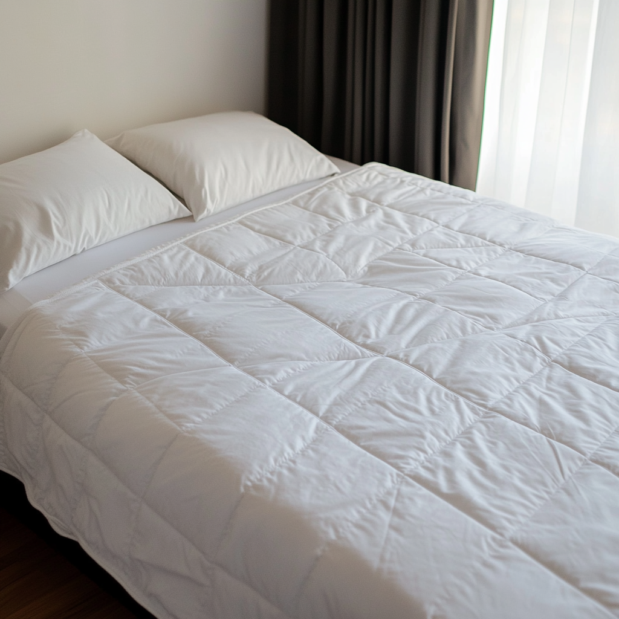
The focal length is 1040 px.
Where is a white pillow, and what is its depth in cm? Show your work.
Location: (222, 158)
Opposite edges: (106, 142), (337, 168)
Apparent span = √((337 - 106)² + (168 - 142)²) = 232 px
True span ≈ 65.0 cm
Distance = focal length × true span / apparent span = 1040 × 65.0 / 232 = 291.4 cm
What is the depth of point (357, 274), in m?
2.449
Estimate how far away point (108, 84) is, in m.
3.016
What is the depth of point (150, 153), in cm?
287.4
